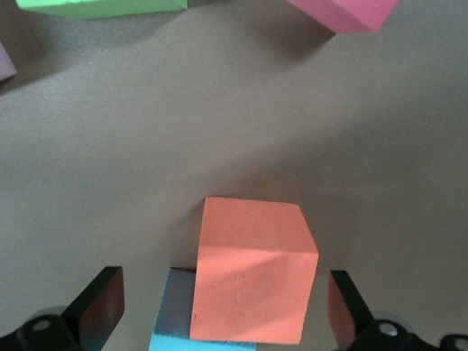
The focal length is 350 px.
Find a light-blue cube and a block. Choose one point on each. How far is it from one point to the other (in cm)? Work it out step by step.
Light-blue cube: pixel (171, 349), depth ≈ 19.1 cm
Block: pixel (258, 251), depth ≈ 17.6 cm
Offset in the image plane ≈ 7.5 cm
Depth offset = 19.1 - 17.6 = 1.5 cm
Straight-line distance = sqrt(offset in the image plane^2 + depth offset^2) = sqrt(7.5^2 + 1.5^2) = 7.6 cm
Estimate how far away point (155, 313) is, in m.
0.25
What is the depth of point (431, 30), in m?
0.20
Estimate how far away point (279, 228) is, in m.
0.20
